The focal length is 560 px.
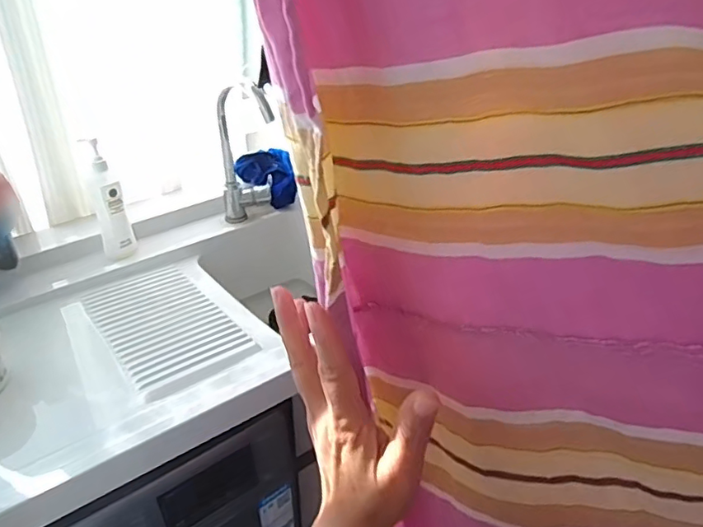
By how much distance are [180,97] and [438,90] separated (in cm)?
95.7

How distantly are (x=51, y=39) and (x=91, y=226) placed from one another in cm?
36.8

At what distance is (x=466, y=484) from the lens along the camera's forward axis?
0.462 metres

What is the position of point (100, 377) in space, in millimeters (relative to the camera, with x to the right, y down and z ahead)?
(-543, 247, 1184)

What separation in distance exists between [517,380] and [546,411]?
1.25 inches

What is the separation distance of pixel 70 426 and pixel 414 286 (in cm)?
96.6

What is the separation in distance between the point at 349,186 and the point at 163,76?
0.881m

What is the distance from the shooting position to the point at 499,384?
40.9 cm

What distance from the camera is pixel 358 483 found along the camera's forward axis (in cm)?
33.5

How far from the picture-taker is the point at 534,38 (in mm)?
282

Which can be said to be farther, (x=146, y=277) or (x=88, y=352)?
(x=88, y=352)

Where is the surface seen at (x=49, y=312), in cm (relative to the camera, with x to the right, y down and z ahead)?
(-62.1, 10.1, 111.4)

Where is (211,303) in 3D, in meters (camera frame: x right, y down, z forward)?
(-0.234, 0.067, 0.928)

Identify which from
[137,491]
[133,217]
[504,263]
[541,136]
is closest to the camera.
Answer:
[541,136]

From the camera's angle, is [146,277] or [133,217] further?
[133,217]

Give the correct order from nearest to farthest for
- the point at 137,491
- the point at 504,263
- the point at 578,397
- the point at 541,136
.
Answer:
the point at 541,136 < the point at 504,263 < the point at 578,397 < the point at 137,491

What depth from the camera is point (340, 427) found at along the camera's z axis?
337mm

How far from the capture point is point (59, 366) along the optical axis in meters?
1.112

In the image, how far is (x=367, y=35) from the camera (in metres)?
0.307

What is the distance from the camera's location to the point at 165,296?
0.944 meters

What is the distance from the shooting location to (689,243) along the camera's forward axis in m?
0.311

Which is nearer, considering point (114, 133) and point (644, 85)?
point (644, 85)

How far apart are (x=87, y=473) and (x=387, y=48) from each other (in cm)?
61.3
